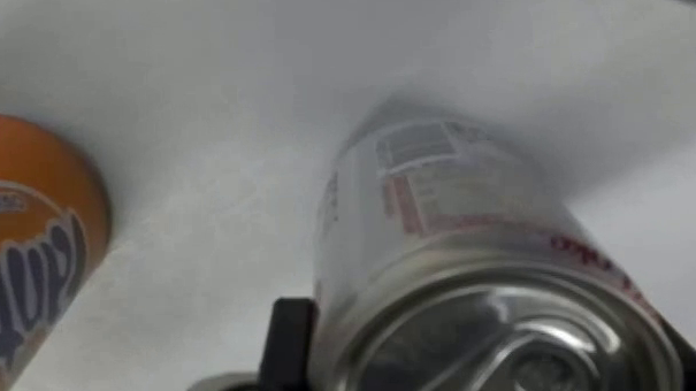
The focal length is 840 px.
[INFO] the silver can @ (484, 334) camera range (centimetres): 13
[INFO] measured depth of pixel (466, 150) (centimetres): 19
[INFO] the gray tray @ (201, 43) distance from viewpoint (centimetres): 21
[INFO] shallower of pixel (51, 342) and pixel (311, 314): pixel (311, 314)
